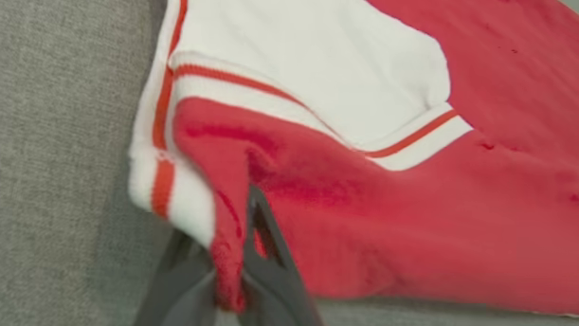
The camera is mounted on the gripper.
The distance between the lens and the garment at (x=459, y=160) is 9 in.
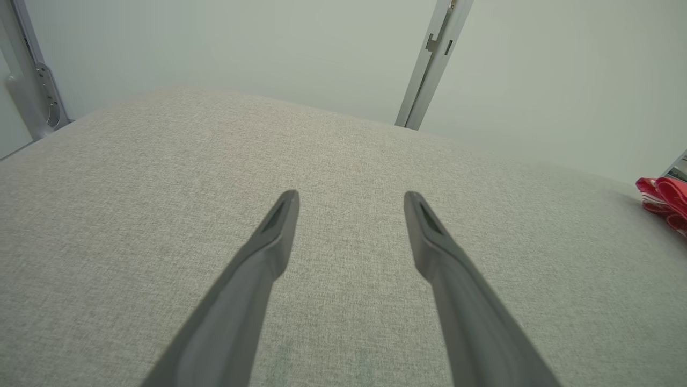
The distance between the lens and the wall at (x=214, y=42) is 25 in.
